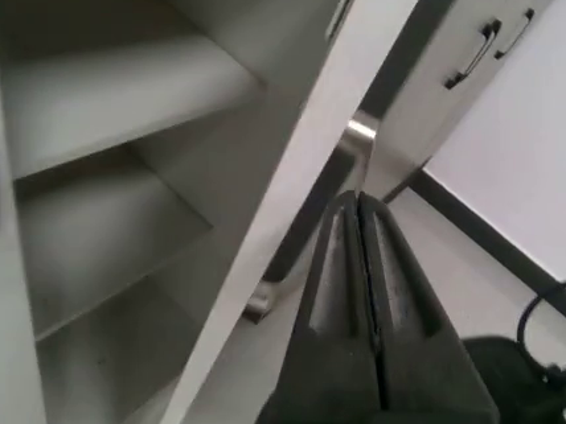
Query: What depth does the camera see pixel 493,15 at?
Result: Roughly 546 millimeters
Query: what is distance between pixel 554,152 and pixel 523,107
Result: Roughly 118 millimeters
Query: Quick one: depth of pixel 523,107?
Result: Roughly 883 millimeters
Query: Assess if pixel 433,192 is at a larger distance from the camera than pixel 554,152. (Y/N)
Result: Y
Query: depth of pixel 516,229
Result: Roughly 1011 millimeters
Query: what is distance of pixel 463,237 to the camera
Result: Roughly 1104 millimeters
